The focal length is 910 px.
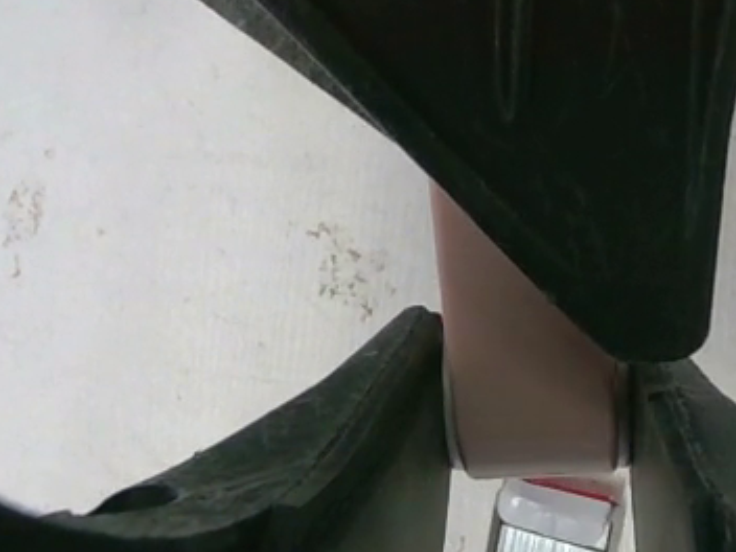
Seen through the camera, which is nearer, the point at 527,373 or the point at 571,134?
the point at 571,134

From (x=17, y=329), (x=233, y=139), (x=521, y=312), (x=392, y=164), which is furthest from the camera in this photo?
(x=17, y=329)

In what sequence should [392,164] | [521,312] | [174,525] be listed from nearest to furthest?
1. [174,525]
2. [521,312]
3. [392,164]

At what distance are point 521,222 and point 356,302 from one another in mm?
230

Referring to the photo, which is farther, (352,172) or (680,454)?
(352,172)

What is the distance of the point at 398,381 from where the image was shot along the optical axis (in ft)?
0.381

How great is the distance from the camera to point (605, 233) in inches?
3.82

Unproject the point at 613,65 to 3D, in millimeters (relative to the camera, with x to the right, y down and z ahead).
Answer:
(25, -22, 89)

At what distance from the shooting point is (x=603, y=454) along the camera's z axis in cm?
12.1

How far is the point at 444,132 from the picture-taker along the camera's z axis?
96 mm

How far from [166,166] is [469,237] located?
0.268 meters

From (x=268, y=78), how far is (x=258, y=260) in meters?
0.066

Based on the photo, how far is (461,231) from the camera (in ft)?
0.365

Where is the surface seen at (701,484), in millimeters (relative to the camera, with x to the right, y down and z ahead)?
(30, 19, 78)

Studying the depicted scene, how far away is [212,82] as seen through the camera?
351 millimetres

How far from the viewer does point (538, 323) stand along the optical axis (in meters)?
0.114

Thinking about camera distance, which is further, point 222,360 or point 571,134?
point 222,360

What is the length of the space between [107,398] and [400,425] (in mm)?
282

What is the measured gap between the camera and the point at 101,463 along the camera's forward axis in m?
0.380

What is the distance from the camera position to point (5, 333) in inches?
15.75

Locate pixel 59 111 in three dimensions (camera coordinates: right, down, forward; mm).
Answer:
(-117, -65, 384)

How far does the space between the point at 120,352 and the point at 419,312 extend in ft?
0.838

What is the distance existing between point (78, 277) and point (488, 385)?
0.292 meters
